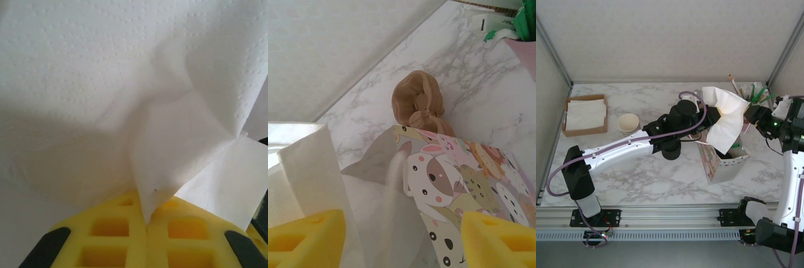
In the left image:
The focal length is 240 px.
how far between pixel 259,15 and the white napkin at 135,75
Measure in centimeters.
4 cm.
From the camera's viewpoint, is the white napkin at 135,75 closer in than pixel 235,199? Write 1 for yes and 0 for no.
1
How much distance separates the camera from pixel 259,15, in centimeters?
7 cm.
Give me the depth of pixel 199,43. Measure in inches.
3 in.
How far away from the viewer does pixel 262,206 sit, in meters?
0.14 m.
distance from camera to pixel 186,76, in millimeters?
84 mm.
